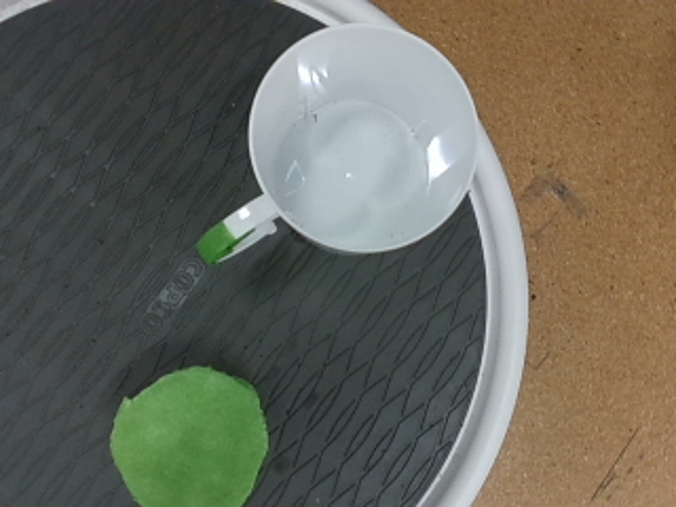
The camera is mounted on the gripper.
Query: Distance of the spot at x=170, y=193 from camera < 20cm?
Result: No
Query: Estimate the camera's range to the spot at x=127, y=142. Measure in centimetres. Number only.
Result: 27.7
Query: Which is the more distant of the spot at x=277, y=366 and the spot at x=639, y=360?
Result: spot at x=639, y=360
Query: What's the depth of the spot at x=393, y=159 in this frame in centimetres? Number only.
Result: 27.3
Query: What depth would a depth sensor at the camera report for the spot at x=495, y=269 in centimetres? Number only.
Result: 28.1
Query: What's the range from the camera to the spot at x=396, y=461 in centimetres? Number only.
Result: 27.5
